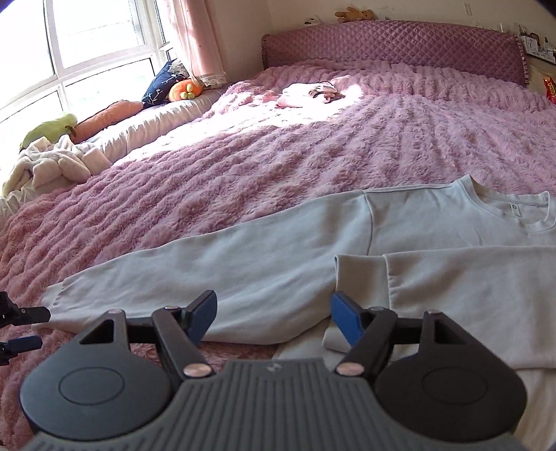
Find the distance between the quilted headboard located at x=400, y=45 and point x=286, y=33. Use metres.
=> 0.856 m.
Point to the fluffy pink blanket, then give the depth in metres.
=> x=313, y=146, 0.555 m
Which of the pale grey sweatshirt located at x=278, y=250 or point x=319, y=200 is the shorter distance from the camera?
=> The pale grey sweatshirt located at x=278, y=250.
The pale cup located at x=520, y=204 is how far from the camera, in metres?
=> Can't see any pale cup.
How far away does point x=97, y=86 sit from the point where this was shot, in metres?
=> 1.380 m.
